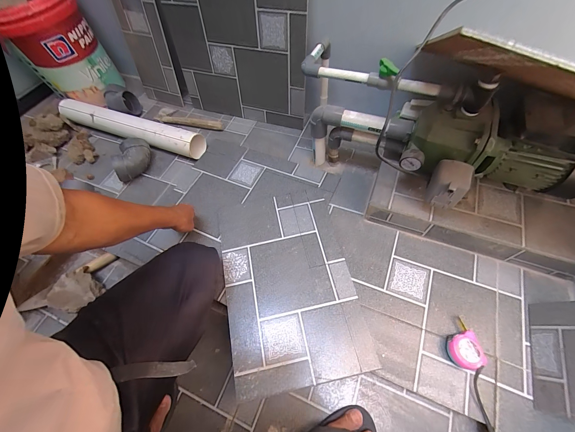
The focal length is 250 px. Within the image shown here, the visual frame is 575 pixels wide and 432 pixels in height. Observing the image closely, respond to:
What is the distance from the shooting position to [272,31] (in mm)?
755

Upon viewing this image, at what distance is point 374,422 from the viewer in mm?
553

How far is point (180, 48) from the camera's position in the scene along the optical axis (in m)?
0.903

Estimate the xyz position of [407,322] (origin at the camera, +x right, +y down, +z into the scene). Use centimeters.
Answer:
(28.3, 25.2, 59.0)

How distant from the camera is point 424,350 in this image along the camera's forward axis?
55.8 cm

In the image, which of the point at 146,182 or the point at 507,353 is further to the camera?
the point at 146,182

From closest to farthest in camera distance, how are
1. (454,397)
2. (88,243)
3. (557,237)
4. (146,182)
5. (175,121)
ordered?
(88,243) → (454,397) → (557,237) → (146,182) → (175,121)

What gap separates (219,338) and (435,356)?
1.759 ft

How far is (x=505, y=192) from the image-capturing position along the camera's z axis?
648mm

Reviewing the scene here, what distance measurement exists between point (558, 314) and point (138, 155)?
1210 mm

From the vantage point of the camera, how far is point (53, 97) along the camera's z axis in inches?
43.17

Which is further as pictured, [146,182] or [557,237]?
[146,182]

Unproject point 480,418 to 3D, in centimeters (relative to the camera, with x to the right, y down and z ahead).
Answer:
(38.1, 39.9, 49.2)

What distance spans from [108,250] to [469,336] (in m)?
0.957

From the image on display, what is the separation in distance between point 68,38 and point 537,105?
1493 mm

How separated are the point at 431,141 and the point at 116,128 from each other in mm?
1087

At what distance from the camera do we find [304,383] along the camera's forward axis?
1.750ft

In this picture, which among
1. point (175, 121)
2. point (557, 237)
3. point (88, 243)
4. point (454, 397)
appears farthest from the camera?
point (175, 121)

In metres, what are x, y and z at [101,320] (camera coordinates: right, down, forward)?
(-0.320, 0.179, 0.429)

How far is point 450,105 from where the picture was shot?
21.78 inches

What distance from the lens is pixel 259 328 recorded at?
1.933 ft

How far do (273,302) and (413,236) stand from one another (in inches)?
16.76

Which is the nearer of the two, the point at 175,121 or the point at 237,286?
the point at 237,286
